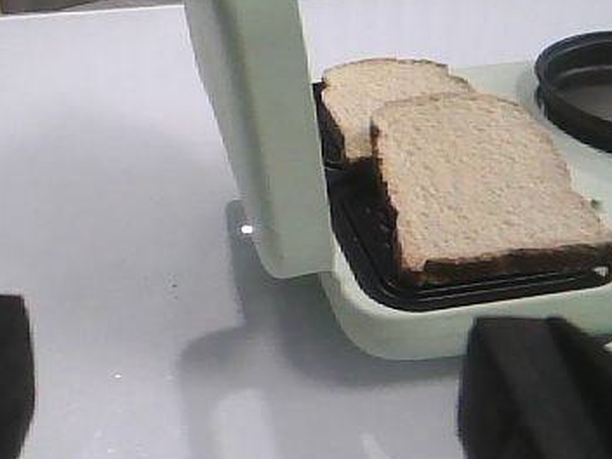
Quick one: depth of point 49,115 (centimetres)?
Somewhere near 68.9 cm.
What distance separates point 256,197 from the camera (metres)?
0.357 m from the camera.
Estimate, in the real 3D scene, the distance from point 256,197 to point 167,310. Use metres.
About 0.163 m.
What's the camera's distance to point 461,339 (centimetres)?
Roughly 42.9 cm from the viewpoint.
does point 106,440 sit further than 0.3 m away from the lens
yes
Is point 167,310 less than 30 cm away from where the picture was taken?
no
